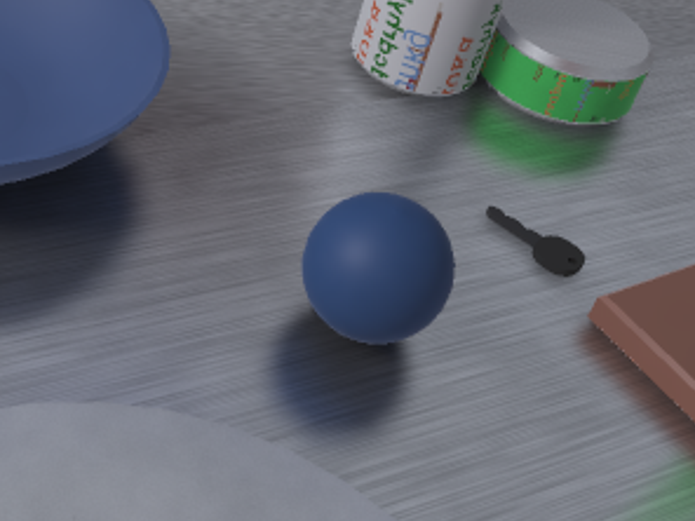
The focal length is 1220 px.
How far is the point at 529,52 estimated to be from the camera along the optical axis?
1.989 feet

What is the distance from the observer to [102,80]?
0.53 meters

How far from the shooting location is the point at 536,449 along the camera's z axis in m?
0.45

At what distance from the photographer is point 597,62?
609 mm

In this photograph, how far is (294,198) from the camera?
527mm
